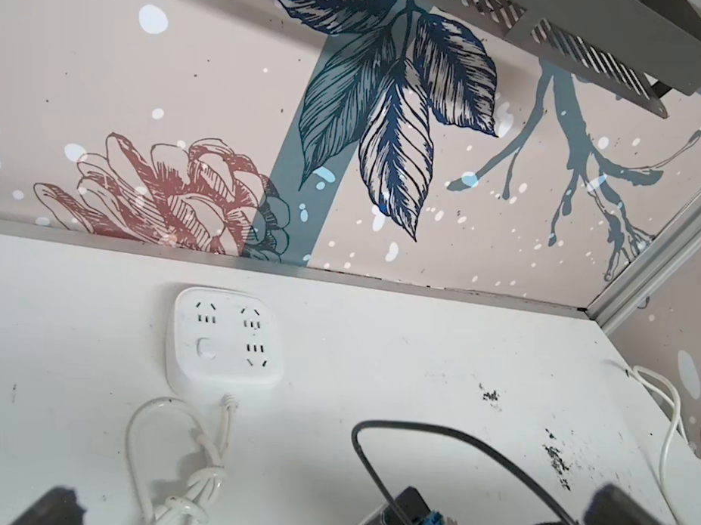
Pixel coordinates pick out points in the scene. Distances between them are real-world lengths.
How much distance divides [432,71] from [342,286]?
0.828 ft

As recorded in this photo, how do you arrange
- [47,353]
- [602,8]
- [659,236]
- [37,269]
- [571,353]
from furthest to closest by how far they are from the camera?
[659,236] → [571,353] → [37,269] → [47,353] → [602,8]

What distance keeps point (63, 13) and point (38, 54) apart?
3.9 cm

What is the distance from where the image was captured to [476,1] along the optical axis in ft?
1.031

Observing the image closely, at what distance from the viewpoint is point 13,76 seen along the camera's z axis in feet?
1.322

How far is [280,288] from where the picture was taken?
22.22 inches

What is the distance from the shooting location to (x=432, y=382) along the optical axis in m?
0.580

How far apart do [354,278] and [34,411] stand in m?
0.398

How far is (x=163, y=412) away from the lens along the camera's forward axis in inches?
15.97

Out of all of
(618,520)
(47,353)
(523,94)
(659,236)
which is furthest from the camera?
(659,236)

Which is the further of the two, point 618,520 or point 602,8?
point 602,8

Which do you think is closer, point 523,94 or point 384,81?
point 384,81

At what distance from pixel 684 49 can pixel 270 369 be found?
39.8cm

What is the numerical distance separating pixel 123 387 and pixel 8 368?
0.081 meters

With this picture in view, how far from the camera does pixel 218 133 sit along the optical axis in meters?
0.498

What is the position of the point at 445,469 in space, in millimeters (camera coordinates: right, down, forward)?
(89, 182, 506)

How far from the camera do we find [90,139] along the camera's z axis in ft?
1.503

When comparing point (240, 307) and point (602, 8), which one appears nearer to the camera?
point (602, 8)

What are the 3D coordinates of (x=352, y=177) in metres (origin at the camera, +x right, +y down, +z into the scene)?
(0.001, -0.094, 0.586)

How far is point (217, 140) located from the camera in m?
0.502

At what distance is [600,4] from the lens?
0.328m

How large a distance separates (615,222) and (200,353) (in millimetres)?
652

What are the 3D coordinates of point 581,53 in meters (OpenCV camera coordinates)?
(0.166, -0.142, 0.365)
